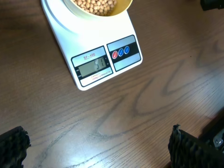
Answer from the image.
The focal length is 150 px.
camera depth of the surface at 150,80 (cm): 35
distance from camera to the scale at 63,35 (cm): 24
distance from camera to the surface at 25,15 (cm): 24
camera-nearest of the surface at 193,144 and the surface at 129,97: surface at 193,144
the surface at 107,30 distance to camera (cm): 28
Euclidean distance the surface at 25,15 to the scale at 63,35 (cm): 7
